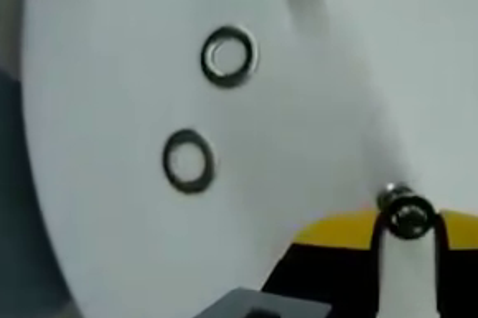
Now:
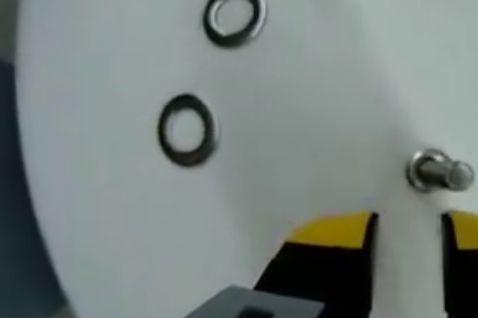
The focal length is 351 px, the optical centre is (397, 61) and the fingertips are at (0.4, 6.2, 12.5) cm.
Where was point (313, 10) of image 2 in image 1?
[304, 51]
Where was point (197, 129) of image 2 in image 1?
[198, 161]
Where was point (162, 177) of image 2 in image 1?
[166, 204]
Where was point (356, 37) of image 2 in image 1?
[343, 80]
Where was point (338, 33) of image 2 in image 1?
[326, 76]
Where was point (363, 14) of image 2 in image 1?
[349, 58]
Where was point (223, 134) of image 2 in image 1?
[221, 165]
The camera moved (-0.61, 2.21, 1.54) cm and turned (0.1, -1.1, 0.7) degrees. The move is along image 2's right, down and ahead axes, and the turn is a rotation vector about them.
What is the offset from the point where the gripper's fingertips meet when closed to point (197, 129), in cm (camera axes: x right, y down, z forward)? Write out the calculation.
Match in image 1: (198, 161)
Lens distortion: too large to triangulate
Estimated depth ≈ 14.5 cm
Right of the camera ≈ -9.5 cm
Down from the camera ≈ 3.2 cm
From the fingertips = (right, down, depth) − fingertips = (-9.5, 3.2, 14.5) − (0.4, 6.2, 12.5) = (-9.9, -3.0, 2.0) cm
Would the fingertips close on that exact spot? no
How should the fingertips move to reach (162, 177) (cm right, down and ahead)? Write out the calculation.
Match in image 1: (166, 204)
Lens distortion: too large to triangulate
Estimated depth ≈ 13.7 cm
Right of the camera ≈ -11.5 cm
Down from the camera ≈ 5.7 cm
From the fingertips = (right, down, depth) − fingertips = (-11.5, 5.7, 13.7) − (0.4, 6.2, 12.5) = (-11.9, -0.5, 1.2) cm
Would the fingertips close on that exact spot? no
